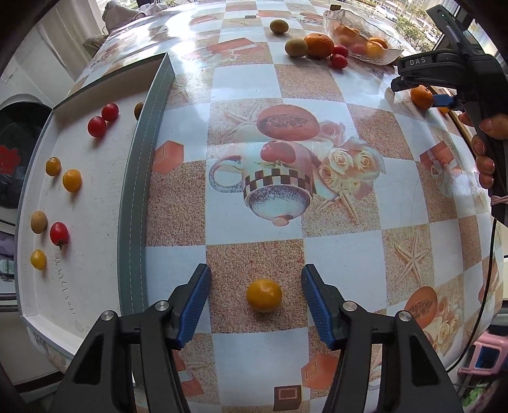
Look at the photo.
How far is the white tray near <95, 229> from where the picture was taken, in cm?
12.4 centimeters.
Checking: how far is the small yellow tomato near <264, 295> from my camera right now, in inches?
4.1 inches.
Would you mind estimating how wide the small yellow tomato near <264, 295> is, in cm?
2.1 centimeters.
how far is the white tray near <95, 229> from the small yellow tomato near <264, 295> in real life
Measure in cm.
14.5 centimeters.
